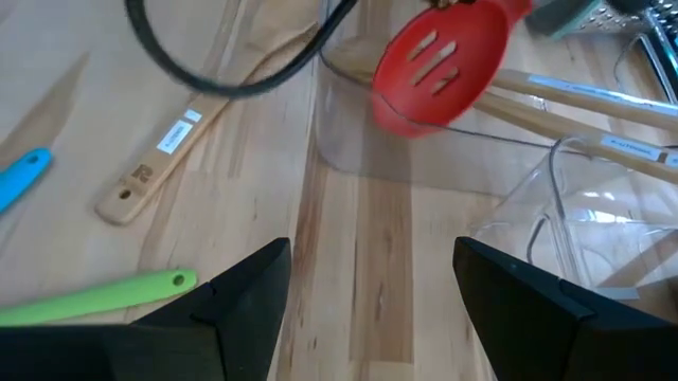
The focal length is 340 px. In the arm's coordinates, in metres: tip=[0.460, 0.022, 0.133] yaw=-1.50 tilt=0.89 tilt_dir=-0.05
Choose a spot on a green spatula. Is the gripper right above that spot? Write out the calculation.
Green spatula: at (149, 287)
Going straight down, the gripper lands at: (328, 321)
Offset right in the picture ≈ -0.113 m
Offset up in the picture ≈ 0.014 m
Picture right, in the arm's axes = (cos(yaw), sin(yaw)) = (cos(-1.50), sin(-1.50)) = (0.071, -0.997)
Picture up, in the arm's axes = (-sin(yaw), cos(yaw)) = (0.997, 0.071)
Move = offset right × picture right + offset up × picture up = -0.113 × (0.071, -0.997) + 0.014 × (0.997, 0.071) = (0.006, 0.114) m
Goal = tip + move = (0.460, 0.022) + (0.006, 0.114) = (0.466, 0.136) m
Length of the move = √(0.006² + 0.114²) = 0.114 m
Lined up (within 0.02 m)? 0.114 ≥ 0.02, so no
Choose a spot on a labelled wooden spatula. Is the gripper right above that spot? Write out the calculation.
Labelled wooden spatula: at (286, 17)
Going straight down, the gripper lands at: (328, 321)
Offset right in the picture ≈ -0.055 m
Offset up in the picture ≈ 0.288 m
Picture right, in the arm's axes = (cos(yaw), sin(yaw)) = (cos(-1.50), sin(-1.50)) = (0.071, -0.997)
Picture up, in the arm's axes = (-sin(yaw), cos(yaw)) = (0.997, 0.071)
Move = offset right × picture right + offset up × picture up = -0.055 × (0.071, -0.997) + 0.288 × (0.997, 0.071) = (0.283, 0.075) m
Goal = tip + move = (0.460, 0.022) + (0.283, 0.075) = (0.743, 0.097) m
Length of the move = √(0.283² + 0.075²) = 0.293 m
Lined up (within 0.02 m)? 0.293 ≥ 0.02, so no
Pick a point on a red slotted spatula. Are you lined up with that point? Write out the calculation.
Red slotted spatula: at (441, 59)
Going straight down, the gripper lands at: (328, 321)
Offset right in the picture ≈ 0.058 m
Offset up in the picture ≈ 0.147 m
Picture right, in the arm's axes = (cos(yaw), sin(yaw)) = (cos(-1.50), sin(-1.50)) = (0.071, -0.997)
Picture up, in the arm's axes = (-sin(yaw), cos(yaw)) = (0.997, 0.071)
Move = offset right × picture right + offset up × picture up = 0.058 × (0.071, -0.997) + 0.147 × (0.997, 0.071) = (0.151, -0.047) m
Goal = tip + move = (0.460, 0.022) + (0.151, -0.047) = (0.611, -0.025) m
Length of the move = √(0.151² + (-0.047)²) = 0.158 m
Lined up (within 0.02 m)? 0.158 ≥ 0.02, so no
